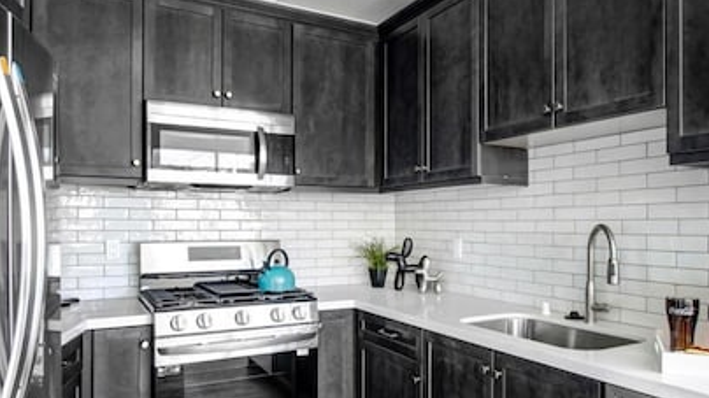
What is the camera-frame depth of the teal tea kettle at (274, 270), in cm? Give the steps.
Opposite edges: (277, 247), (277, 292)
Physical span parallel to the image plane: about 25.1 cm
Span in the image = 292 - 247 = 45 px
Focal length: about 550 px
Depth = focal length * physical span / span in the image = 550 * 25.1 / 45 = 306.8 cm
